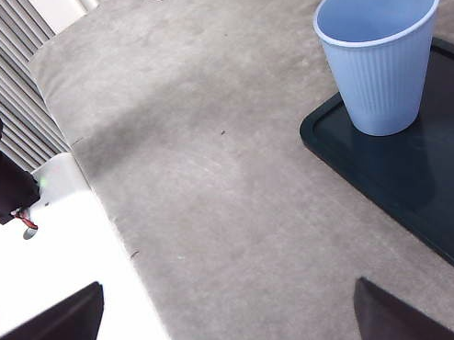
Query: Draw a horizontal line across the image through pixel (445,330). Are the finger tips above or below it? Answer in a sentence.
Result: In the image, the finger tips are above pixel (445,330).
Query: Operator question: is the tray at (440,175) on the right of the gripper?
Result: yep
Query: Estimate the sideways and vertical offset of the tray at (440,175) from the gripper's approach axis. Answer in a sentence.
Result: The sideways and vertical offset from the gripper's axis to the tray at (440,175) is 6.3 inches to the right and 1.2 inches down.
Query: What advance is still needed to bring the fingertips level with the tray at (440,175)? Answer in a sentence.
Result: The gripper's remaining advance to be level with the tray at (440,175) is 7.6 inches.
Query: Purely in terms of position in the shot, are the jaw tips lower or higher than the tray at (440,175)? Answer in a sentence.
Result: The jaw tips are lower in the shot.
